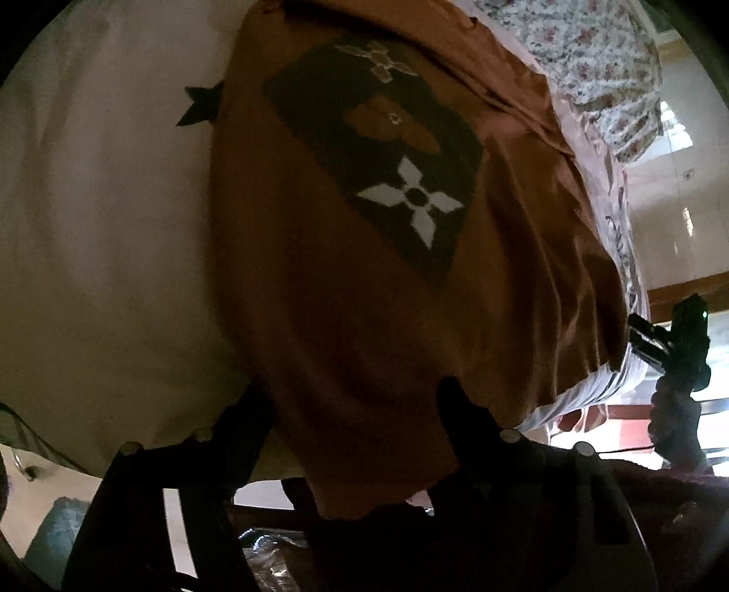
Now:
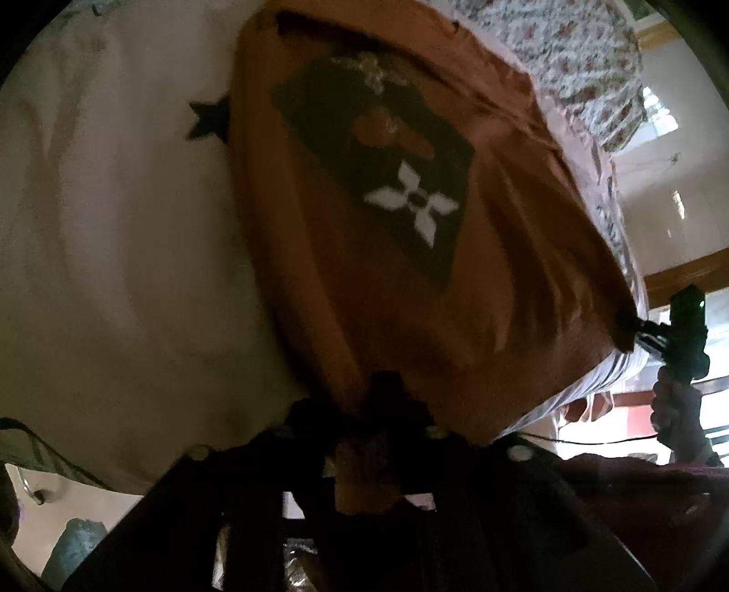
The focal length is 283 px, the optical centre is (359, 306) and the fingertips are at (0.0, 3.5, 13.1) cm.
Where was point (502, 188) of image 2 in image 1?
[509, 189]
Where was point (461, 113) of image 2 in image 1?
[472, 109]
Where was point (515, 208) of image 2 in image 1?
[522, 211]
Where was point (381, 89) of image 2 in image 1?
[389, 80]
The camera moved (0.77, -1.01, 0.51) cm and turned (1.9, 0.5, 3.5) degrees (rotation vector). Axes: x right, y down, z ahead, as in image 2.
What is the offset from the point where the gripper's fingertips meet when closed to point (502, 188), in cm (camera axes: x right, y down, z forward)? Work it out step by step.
Same point in image 1: (509, 189)
Lens distortion: too large to triangulate
Depth by eye ≈ 19.8 cm
Right of the camera ≈ 11.8 cm
Down from the camera ≈ -9.8 cm
Offset = (right, down, depth) - fingertips = (11.8, -9.8, 19.8) - (0.0, 3.5, 13.1) = (11.8, -13.3, 6.7) cm
Between the fingers? no
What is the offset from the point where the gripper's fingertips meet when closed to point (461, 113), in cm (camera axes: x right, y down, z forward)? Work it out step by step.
Same point in image 1: (472, 109)
Lens distortion: too large to triangulate
Depth by eye ≈ 21.6 cm
Right of the camera ≈ 10.0 cm
Down from the camera ≈ -19.0 cm
Offset = (right, down, depth) - fingertips = (10.0, -19.0, 21.6) - (0.0, 3.5, 13.1) = (10.0, -22.5, 8.5) cm
Between the fingers? no
